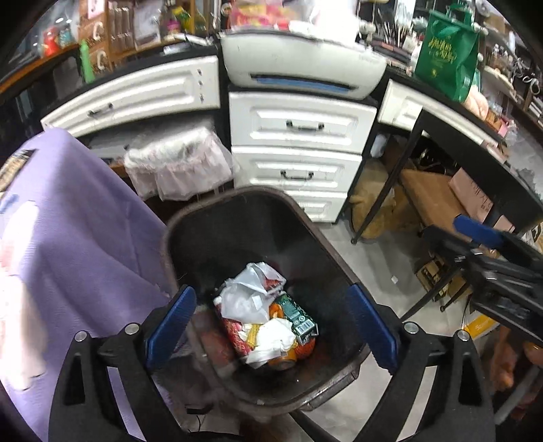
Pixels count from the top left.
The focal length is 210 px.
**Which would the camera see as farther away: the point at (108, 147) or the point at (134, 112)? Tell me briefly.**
The point at (108, 147) is farther.

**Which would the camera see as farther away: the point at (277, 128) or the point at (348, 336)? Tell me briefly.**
The point at (277, 128) is farther.

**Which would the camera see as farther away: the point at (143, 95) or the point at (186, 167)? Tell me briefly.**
The point at (186, 167) is farther.

